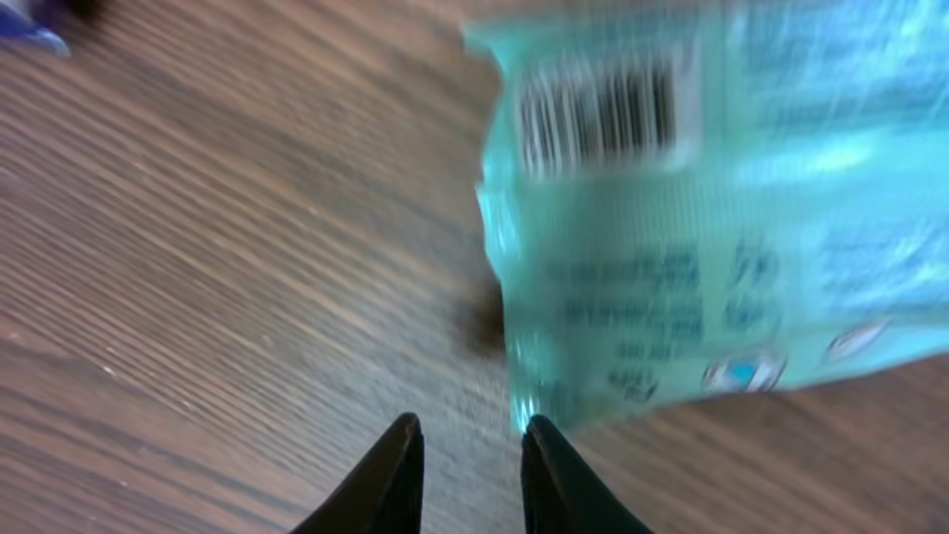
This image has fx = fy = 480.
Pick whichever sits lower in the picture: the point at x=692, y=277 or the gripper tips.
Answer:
the gripper tips
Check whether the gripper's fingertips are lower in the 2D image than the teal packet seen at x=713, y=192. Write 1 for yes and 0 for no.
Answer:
1
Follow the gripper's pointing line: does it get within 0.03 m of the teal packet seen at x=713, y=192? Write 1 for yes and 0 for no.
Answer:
0
